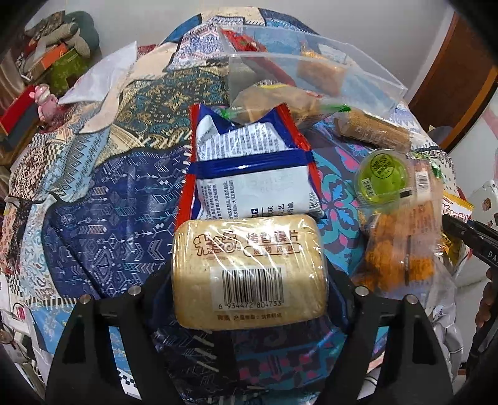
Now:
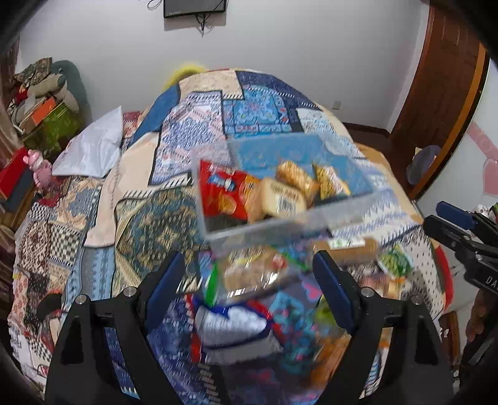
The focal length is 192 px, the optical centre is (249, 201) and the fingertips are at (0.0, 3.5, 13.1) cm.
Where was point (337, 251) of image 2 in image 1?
[372, 119]
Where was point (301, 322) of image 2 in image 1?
[340, 190]
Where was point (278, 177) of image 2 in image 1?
[304, 56]
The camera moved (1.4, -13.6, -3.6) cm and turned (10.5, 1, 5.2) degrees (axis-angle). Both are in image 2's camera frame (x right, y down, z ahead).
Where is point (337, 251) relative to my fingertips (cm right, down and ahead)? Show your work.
In image 1: (372, 119)
Lens distortion: too large to triangulate
Estimated depth ≈ 22.2 cm
Right of the camera ≈ 11.3 cm
Down from the camera ≈ 6.4 cm
From the fingertips = (right, down, depth) - fingertips = (11.3, 6.4, 22.2) - (0.0, 3.5, 13.1) = (11.3, 2.9, 9.1) cm
Between the fingers? no
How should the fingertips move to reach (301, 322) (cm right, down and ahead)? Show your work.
In image 1: (340, 190)
Lens distortion: too large to triangulate
Estimated depth ≈ 19.3 cm
Right of the camera ≈ 6.3 cm
Down from the camera ≈ 14.8 cm
From the fingertips = (right, down, depth) - fingertips = (6.3, 14.8, 19.3) - (0.0, 3.5, 13.1) = (6.3, 11.3, 6.2) cm
Between the fingers? no
